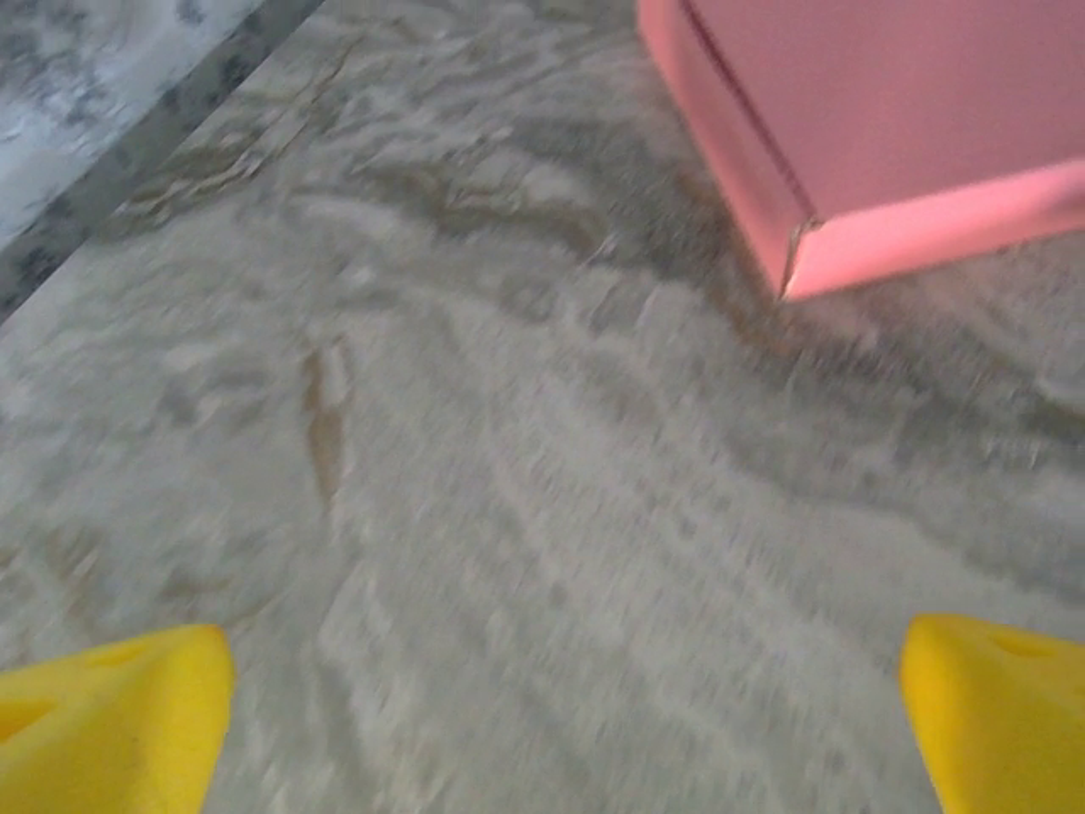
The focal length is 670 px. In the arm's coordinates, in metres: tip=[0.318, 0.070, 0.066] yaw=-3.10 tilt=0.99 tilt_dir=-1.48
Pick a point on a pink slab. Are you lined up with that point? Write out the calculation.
Pink slab: pixel (879, 136)
Going straight down, the gripper lands at: (577, 705)
Error right in the image ≈ 0.078 m
Error up in the image ≈ 0.123 m
Image right, in the arm's axes = (cos(yaw), sin(yaw)) = (cos(-3.10), sin(-3.10)) = (-0.999, -0.042)
Image up, in the arm's axes = (-sin(yaw), cos(yaw)) = (0.042, -0.999)
Move = error right · image right + error up · image up = 0.078 · (-0.999, -0.042) + 0.123 · (0.042, -0.999) = (-0.073, -0.126) m
New position = tip + move = (0.318, 0.070) + (-0.073, -0.126) = (0.245, -0.056) m
Length of the move = √((-0.073)² + (-0.126)²) = 0.146 m
Lined up (within 0.02 m)? 0.146 ≥ 0.02, so no
